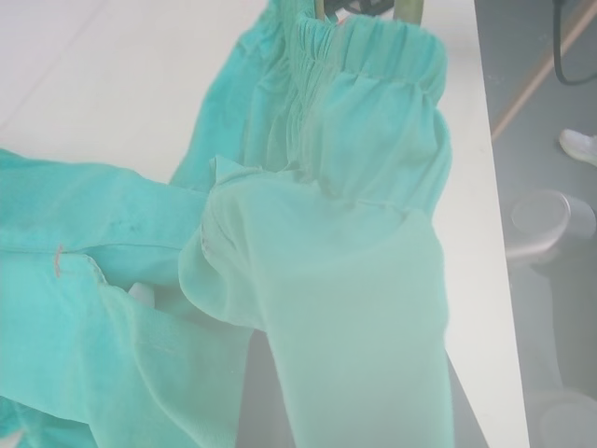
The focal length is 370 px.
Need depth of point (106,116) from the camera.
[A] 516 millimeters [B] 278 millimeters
B
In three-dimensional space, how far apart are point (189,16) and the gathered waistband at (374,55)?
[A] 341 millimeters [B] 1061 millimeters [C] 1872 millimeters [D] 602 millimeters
A
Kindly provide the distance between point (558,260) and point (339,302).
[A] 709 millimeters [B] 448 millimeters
B
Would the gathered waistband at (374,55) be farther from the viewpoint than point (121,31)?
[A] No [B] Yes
A
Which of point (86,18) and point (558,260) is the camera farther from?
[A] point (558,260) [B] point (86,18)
A
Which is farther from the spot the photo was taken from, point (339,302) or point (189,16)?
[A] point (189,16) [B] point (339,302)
A
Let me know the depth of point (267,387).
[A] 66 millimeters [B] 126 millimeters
A
